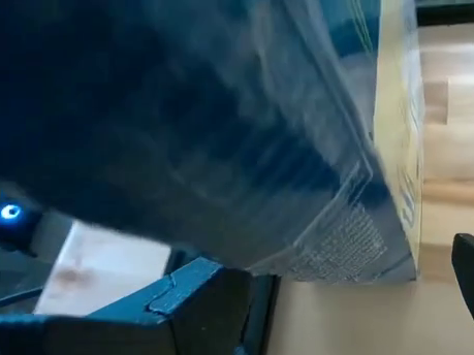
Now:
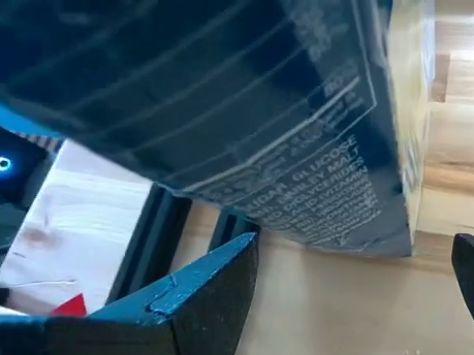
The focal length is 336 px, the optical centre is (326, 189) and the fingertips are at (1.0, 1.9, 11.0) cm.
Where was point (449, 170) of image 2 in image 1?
[454, 187]
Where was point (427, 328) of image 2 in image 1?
[439, 341]
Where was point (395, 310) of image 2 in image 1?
[405, 327]
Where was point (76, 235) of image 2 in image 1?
[108, 275]
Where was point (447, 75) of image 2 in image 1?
[447, 99]
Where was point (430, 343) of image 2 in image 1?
[441, 352]
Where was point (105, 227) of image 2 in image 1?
[136, 266]
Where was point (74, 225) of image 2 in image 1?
[106, 266]
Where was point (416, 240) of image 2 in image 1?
[420, 265]
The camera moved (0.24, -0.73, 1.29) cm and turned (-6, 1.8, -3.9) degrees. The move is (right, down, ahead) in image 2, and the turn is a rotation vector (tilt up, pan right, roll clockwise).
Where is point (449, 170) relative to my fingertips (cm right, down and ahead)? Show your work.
Match in image 1: (454, 187)
Lens distortion: small
With the camera's turn undone = (454, 187) rotated by (6, -1.8, 3.9) degrees = (444, 160)
Shift in y = 160 - 170 = -10 px
Pixels from centre = 160 - 189 = -29 px
Depth = (focal length * move down - pixels from centre * move ahead) / shift = (336 * (-0.73) - (-29) * 1.29) / (-10) = (-245.28 - (-37.41)) / (-10) = -207.87 / (-10) = 20.8 cm
Right of the camera = (x - centre x) * depth / focal length = (449 - 326) * 20.8 / 336 = 7.6 cm
Down from the camera = (y - centre y) * depth / focal length = (170 - 189) * 20.8 / 336 = -1.2 cm
From the fingertips = (right, down, depth) - fingertips = (7.6, -1.2, 20.8) - (1.0, 1.9, 11.0) = (6.6, -3.1, 9.8) cm
Between the fingers? no
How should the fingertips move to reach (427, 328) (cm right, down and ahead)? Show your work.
Match in image 1: (439, 341)
Lens distortion: small
With the camera's turn undone = (439, 341) rotated by (6, -1.8, 3.9) degrees = (414, 306)
Shift in y = 306 - 328 = -22 px
Pixels from centre = 306 - 189 = 117 px
Depth = (focal length * move down - pixels from centre * move ahead) / shift = (336 * (-0.73) - 117 * 1.29) / (-22) = (-245.28 - 150.93) / (-22) = -396.21 / (-22) = 18.0 cm
Right of the camera ~ 5.5 cm
Down from the camera ~ 7.6 cm
From the fingertips = (right, down, depth) - fingertips = (5.5, 7.6, 18.0) - (1.0, 1.9, 11.0) = (4.5, 5.7, 7.0) cm
Between the fingers? no
